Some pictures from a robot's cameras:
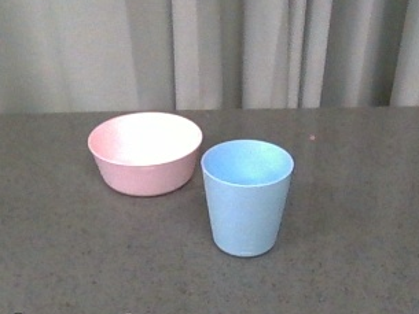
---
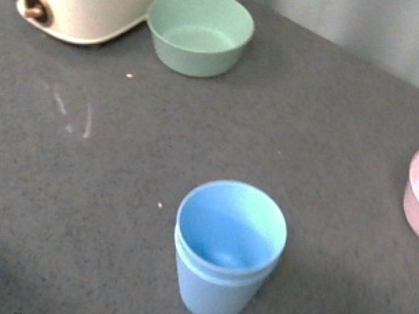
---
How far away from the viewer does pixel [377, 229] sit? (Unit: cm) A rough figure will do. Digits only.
51

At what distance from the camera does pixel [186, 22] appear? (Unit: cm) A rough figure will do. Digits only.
67

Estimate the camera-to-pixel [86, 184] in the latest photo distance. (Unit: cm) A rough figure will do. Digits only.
50

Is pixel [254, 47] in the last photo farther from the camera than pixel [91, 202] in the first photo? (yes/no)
yes

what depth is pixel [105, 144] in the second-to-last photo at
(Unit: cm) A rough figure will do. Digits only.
60

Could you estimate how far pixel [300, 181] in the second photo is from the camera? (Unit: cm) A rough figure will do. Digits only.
54

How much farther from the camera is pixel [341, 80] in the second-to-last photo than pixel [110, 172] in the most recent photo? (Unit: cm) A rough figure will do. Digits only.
23

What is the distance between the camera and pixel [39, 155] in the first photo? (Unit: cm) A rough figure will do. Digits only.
63

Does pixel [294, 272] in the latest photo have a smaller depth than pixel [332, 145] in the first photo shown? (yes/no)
yes

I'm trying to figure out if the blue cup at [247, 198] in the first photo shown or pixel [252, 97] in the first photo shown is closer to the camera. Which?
blue cup at [247, 198] in the first photo shown

